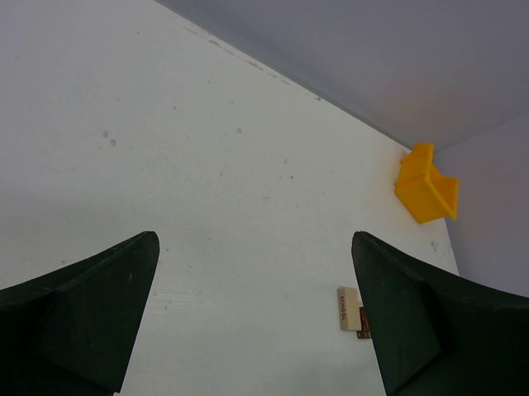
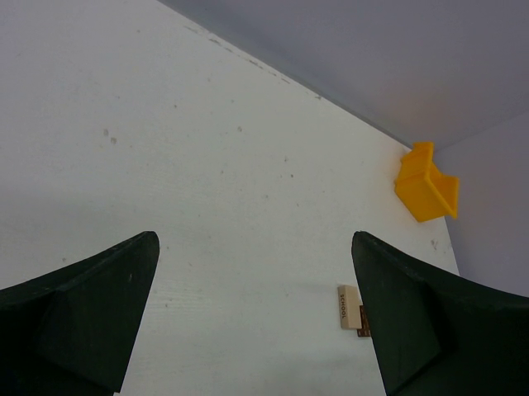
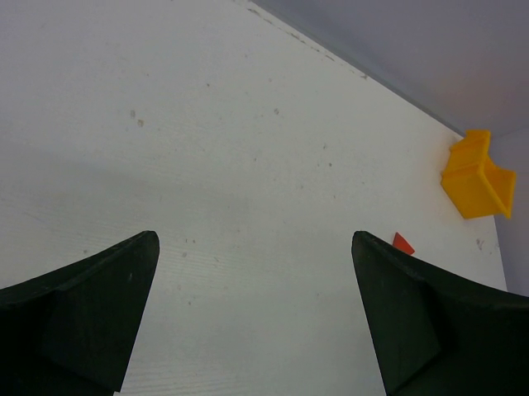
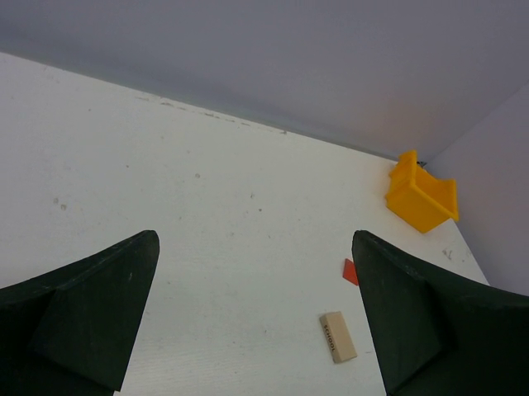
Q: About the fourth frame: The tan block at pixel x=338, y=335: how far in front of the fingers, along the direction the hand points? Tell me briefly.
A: The tan block at pixel x=338, y=335 is 6.6 cm ahead.
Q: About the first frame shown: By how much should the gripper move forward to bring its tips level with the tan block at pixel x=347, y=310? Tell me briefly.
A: 10.8 cm from the fingertips.
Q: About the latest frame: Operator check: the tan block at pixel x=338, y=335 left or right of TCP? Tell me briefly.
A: Hmm, right.
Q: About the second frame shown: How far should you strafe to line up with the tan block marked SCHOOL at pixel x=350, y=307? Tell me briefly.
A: Approximately 12.5 cm to the right.
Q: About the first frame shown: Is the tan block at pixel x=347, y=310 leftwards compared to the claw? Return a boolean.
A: False
